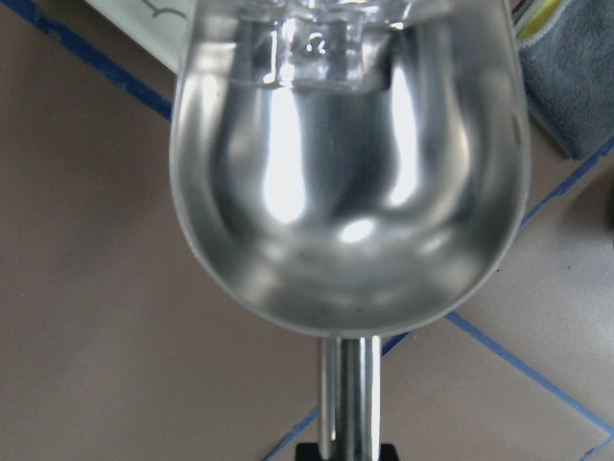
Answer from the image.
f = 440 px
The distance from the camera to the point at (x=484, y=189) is 0.15 m.
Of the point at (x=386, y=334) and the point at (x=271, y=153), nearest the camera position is the point at (x=386, y=334).
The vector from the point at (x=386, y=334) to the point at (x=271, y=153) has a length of 0.07 m.
